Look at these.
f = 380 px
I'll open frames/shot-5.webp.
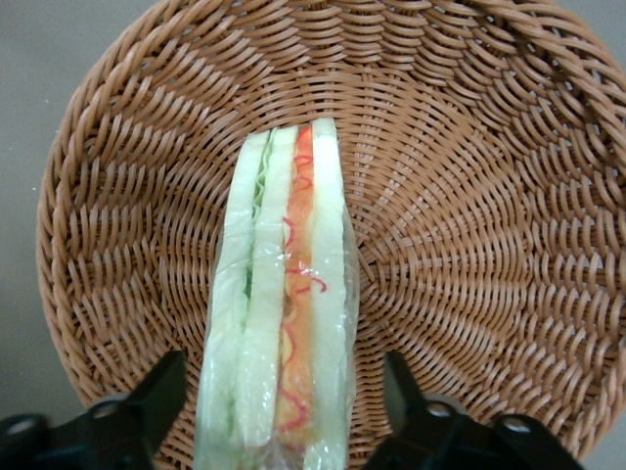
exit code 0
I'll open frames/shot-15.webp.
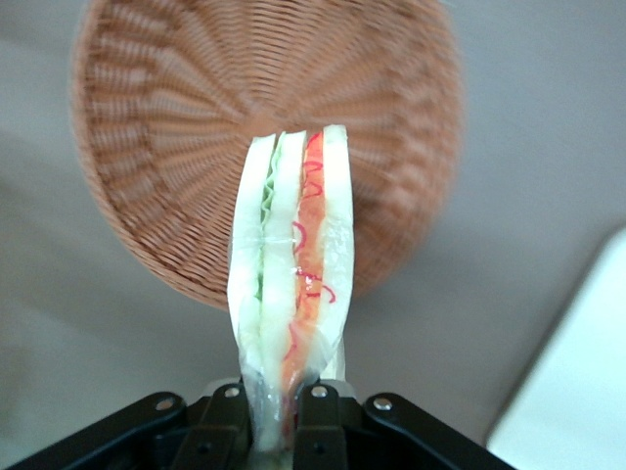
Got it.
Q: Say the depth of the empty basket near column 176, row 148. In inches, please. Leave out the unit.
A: 13.1
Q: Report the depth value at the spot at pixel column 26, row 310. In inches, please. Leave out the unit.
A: 16.8
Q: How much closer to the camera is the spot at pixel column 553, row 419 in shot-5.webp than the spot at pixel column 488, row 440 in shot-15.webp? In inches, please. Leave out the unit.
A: 6.5
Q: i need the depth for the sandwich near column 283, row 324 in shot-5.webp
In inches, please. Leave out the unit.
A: 5.1
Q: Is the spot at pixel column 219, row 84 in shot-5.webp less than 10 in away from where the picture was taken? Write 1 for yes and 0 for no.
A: 1
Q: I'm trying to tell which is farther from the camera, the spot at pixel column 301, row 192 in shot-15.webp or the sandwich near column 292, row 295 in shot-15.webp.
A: spot at pixel column 301, row 192 in shot-15.webp
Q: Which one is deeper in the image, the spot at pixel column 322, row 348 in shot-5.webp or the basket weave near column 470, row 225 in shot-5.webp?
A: basket weave near column 470, row 225 in shot-5.webp
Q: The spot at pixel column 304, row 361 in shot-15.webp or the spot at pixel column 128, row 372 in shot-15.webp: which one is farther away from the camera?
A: spot at pixel column 128, row 372 in shot-15.webp
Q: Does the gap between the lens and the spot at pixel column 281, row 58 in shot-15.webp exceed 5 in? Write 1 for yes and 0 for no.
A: 1
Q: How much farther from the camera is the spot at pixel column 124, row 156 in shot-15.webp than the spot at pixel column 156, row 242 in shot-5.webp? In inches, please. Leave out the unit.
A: 3.8
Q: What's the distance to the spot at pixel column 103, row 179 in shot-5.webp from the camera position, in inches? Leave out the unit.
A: 7.4
